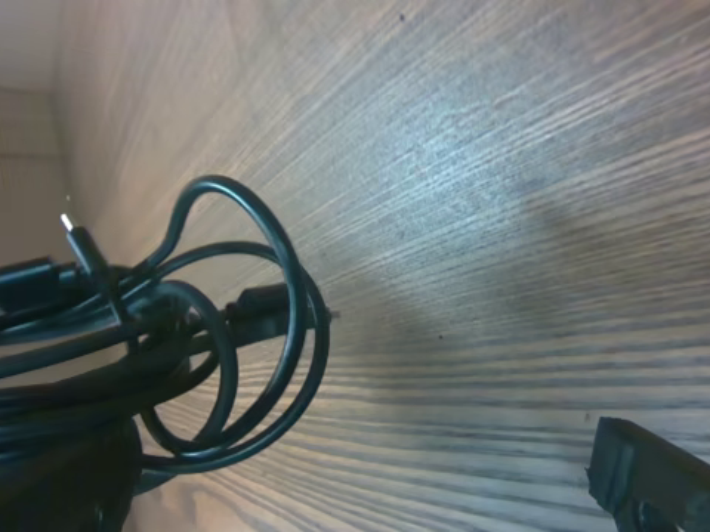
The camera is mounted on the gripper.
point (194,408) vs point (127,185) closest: point (194,408)
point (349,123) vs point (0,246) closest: point (349,123)
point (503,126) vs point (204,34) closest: point (503,126)
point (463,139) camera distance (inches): 6.6
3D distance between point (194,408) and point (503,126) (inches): 15.0
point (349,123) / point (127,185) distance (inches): 14.8
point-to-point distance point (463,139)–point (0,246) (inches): 30.7
